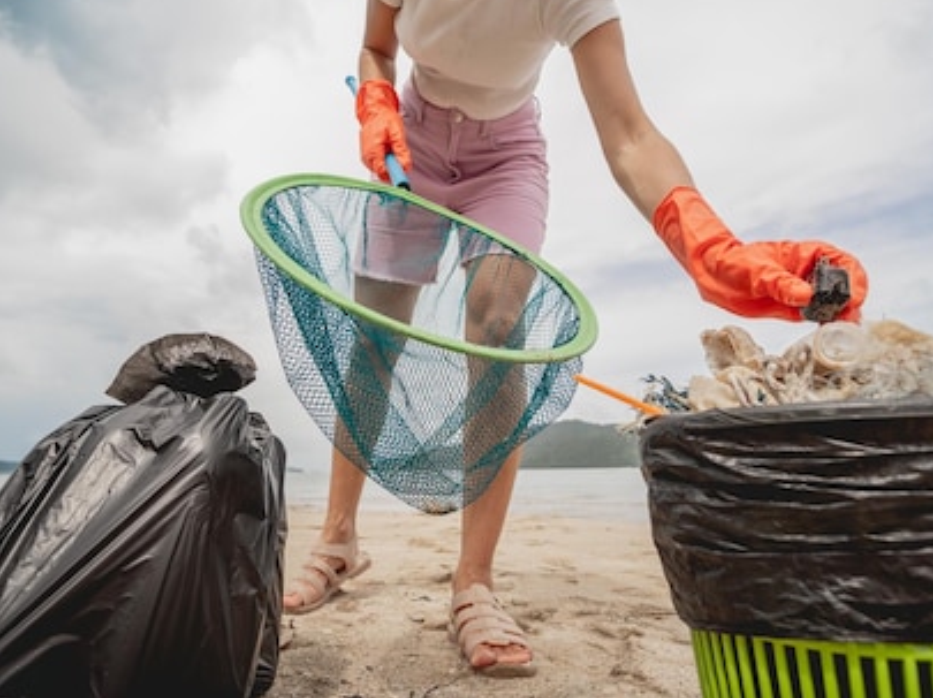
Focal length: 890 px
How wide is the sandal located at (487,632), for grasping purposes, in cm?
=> approximately 8 centimeters
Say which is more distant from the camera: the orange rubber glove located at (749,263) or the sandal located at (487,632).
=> the sandal
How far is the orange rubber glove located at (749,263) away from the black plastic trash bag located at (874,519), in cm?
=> approximately 32 centimeters
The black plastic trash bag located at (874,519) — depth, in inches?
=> approximately 26 inches
